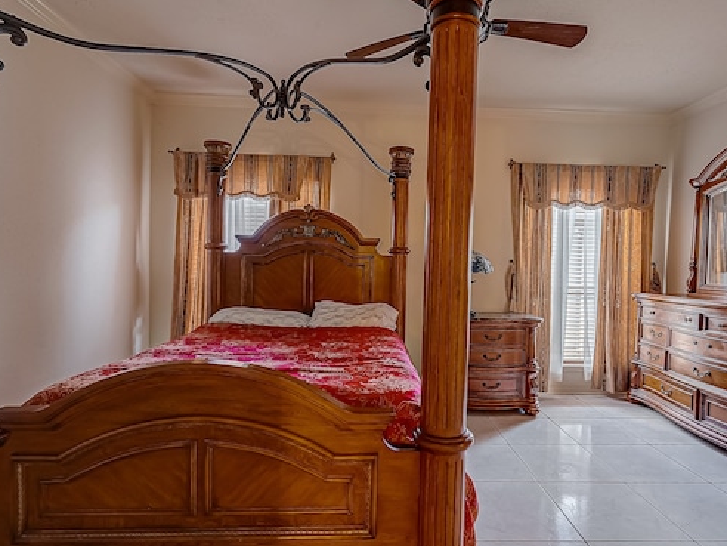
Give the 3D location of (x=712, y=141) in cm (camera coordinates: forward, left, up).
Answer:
(397, -312, 117)

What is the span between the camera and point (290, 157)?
4235 mm

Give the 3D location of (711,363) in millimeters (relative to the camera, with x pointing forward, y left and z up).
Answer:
(3180, -2507, -650)

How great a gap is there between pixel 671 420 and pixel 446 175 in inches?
146

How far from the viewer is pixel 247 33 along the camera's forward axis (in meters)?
3.14

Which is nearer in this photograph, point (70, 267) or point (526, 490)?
point (526, 490)

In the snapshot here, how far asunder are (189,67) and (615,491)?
4.14 metres

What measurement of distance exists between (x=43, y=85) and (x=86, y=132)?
0.49 m

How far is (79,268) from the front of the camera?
131 inches

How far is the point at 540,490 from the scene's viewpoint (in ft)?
8.36

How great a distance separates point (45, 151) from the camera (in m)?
2.96

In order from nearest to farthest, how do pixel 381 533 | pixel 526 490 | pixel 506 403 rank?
pixel 381 533 < pixel 526 490 < pixel 506 403

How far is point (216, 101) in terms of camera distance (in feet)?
14.1

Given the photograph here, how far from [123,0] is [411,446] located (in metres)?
3.01

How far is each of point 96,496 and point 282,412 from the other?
0.59 m

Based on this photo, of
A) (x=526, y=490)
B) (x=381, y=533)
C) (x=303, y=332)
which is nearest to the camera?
(x=381, y=533)

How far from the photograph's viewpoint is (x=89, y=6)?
9.47ft

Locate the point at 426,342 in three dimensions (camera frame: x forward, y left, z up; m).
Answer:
(1.26, -0.18, -0.19)

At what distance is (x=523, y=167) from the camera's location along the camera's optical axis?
14.2ft

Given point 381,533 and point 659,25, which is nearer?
point 381,533

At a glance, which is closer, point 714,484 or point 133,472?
point 133,472

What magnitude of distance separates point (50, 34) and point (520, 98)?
3620 mm

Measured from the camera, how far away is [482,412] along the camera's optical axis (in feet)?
13.0
